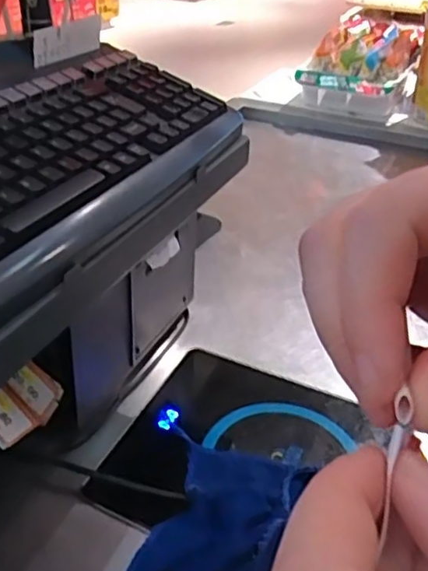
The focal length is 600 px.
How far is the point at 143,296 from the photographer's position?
0.579 metres

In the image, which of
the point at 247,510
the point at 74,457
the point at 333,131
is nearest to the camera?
the point at 247,510

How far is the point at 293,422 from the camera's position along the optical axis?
0.571 metres

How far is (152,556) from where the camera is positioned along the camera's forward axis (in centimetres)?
43.7

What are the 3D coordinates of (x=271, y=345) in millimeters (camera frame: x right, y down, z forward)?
(61, 62, 656)

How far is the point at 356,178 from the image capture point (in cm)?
111.7

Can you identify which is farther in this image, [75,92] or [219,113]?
[219,113]

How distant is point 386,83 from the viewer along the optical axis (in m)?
1.174

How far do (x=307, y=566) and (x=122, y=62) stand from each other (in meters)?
0.514

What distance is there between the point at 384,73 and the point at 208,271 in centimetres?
66.8

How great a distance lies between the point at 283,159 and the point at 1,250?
37.09 inches

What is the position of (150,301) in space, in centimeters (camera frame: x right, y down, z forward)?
(-6.2, 1.4, 59.2)

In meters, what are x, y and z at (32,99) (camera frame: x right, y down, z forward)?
(-0.138, -0.141, 0.441)

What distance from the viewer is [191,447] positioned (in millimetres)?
535

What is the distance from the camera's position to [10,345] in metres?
0.322

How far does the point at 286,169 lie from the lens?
1178 millimetres

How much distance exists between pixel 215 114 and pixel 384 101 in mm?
811

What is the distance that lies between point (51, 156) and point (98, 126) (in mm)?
61

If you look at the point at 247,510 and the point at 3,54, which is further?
the point at 3,54

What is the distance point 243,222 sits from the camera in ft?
2.902

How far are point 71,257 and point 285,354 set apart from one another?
13.44 inches

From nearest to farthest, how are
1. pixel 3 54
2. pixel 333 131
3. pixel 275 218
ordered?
pixel 3 54, pixel 275 218, pixel 333 131

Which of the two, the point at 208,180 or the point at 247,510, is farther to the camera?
the point at 208,180
